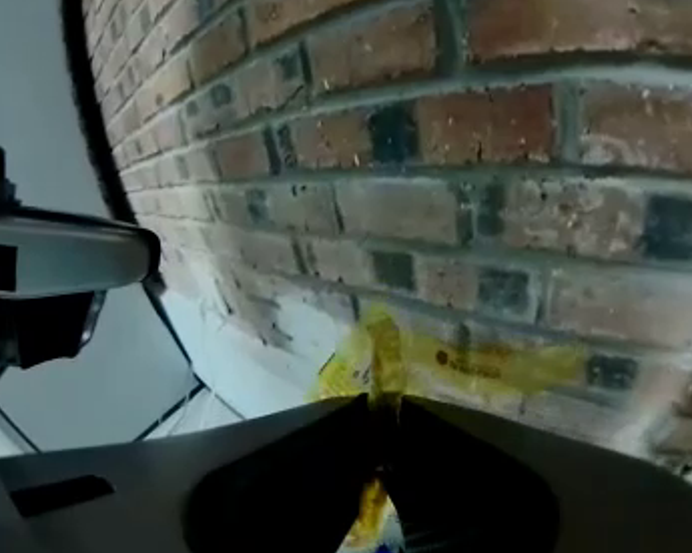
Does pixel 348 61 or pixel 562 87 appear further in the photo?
pixel 348 61

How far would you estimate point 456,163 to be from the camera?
177 mm

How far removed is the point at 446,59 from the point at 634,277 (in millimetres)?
179

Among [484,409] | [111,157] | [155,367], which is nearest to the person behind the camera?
[484,409]

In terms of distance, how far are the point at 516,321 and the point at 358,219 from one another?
0.15 m

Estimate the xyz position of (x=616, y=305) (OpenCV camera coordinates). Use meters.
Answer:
(0.176, 0.024, 0.154)

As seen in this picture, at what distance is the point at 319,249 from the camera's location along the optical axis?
0.31 meters

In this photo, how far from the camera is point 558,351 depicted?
0.20 m

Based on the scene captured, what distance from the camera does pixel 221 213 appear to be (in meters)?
0.40

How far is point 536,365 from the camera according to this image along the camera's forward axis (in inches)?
8.60

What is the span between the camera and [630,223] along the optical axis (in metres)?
0.13

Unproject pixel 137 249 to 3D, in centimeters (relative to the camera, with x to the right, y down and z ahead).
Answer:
(-9.6, -1.1, 12.7)

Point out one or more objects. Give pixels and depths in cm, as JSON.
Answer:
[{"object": "yellow snack wrapper", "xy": [432, 367], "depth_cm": 29.8}]

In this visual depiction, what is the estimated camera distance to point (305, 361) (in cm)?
47.8

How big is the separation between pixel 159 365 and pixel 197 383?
0.14m

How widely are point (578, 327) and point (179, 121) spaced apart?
50.6cm

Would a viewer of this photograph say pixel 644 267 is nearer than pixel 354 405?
No

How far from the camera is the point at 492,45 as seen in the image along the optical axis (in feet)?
0.41
